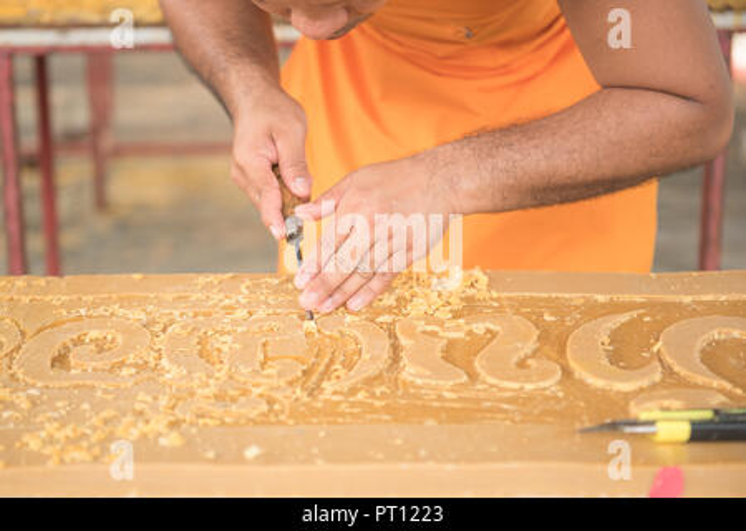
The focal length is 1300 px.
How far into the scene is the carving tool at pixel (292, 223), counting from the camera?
1323 mm
